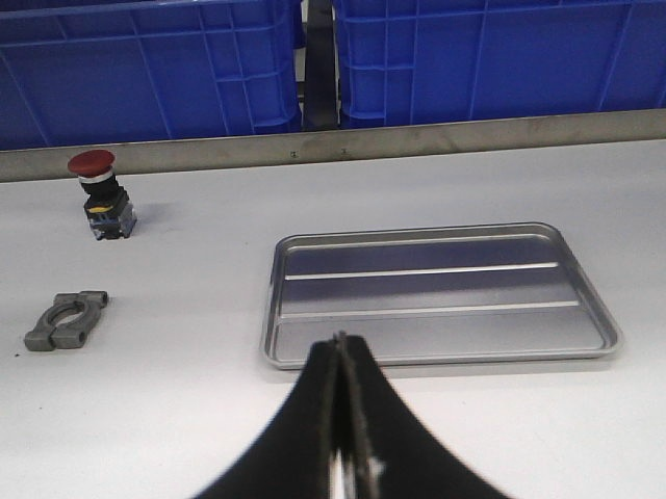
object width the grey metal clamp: 2 inches
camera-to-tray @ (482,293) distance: 15 inches
